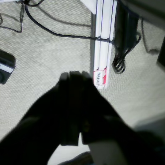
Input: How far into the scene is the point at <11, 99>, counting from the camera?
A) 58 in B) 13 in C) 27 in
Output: C) 27 in
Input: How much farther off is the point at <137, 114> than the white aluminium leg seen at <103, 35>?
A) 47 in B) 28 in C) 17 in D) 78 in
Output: C) 17 in
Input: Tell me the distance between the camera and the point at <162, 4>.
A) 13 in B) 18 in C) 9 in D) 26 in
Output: C) 9 in
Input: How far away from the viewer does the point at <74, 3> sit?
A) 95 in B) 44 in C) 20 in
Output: C) 20 in
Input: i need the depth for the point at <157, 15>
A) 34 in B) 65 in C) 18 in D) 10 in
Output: D) 10 in
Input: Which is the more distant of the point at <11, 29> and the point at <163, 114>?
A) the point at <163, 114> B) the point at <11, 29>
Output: A) the point at <163, 114>
